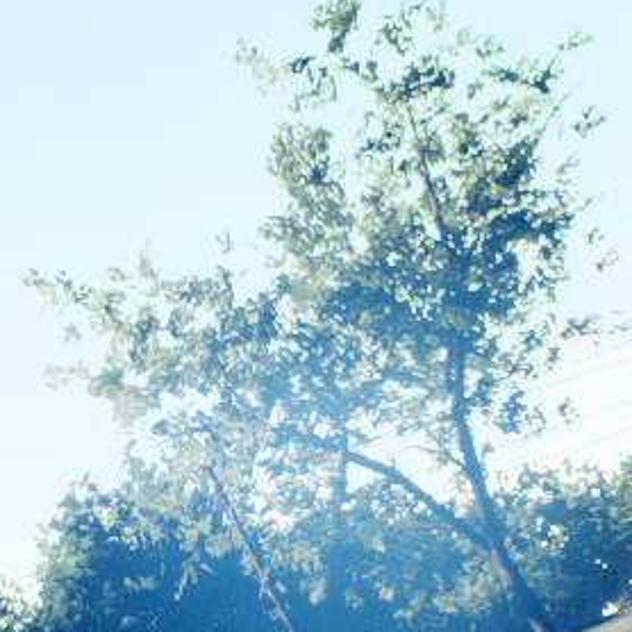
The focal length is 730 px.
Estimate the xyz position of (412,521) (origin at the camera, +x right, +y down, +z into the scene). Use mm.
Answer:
(3152, 7173, 24772)

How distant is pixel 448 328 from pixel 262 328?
6.68 metres

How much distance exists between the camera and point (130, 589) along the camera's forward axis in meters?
50.5

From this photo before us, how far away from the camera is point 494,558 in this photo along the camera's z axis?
22.0m

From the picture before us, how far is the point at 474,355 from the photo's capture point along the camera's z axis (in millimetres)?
26071

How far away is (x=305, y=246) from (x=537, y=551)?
56730 millimetres

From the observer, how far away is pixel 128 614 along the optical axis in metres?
51.9

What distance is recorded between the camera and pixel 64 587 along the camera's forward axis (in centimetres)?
5800

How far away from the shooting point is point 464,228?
2468cm

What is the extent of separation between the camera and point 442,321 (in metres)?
25.7

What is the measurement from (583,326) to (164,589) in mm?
38722

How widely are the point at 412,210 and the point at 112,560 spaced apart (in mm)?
43479

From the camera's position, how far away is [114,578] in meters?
53.5

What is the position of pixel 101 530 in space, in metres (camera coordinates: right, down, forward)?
(-18.42, 18.50, 58.01)

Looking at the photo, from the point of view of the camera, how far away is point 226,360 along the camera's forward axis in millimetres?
19153

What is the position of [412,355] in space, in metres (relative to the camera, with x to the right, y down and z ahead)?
(3.00, 1.56, 25.08)

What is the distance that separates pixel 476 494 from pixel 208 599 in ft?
124
